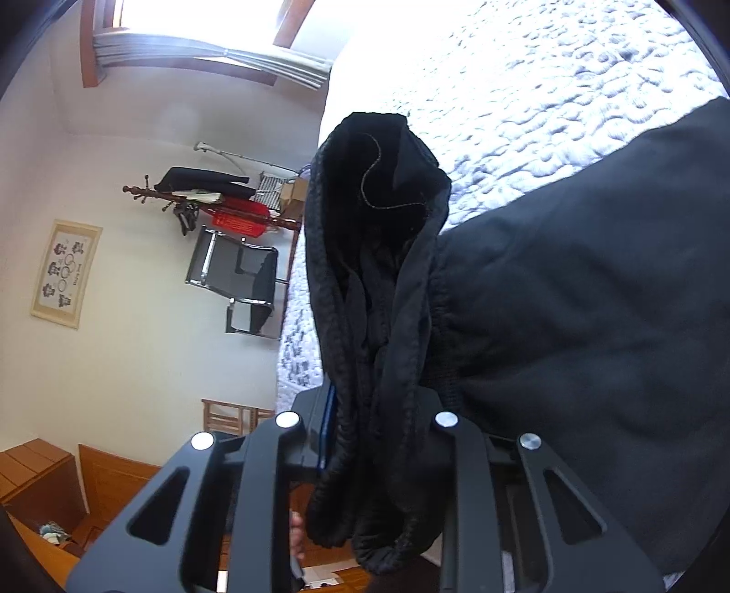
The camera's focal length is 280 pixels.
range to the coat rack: 174 centimetres
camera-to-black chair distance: 185 centimetres
